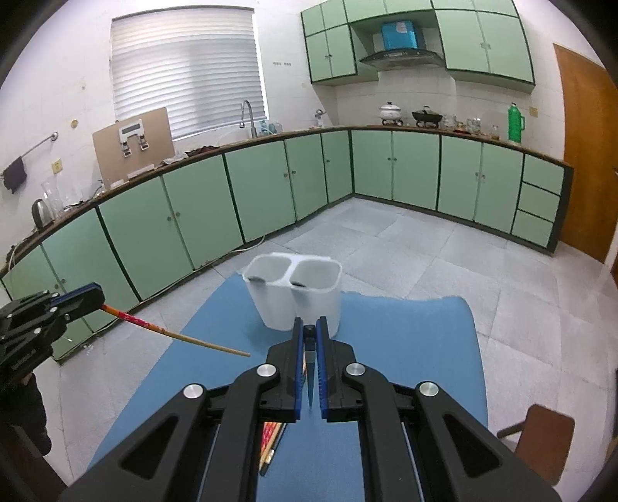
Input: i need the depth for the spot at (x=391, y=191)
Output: 217.4 cm
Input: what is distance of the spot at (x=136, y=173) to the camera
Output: 114.2 cm
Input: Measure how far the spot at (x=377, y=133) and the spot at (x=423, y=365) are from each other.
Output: 218.6 cm
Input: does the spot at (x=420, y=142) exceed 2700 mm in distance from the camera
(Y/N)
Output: N
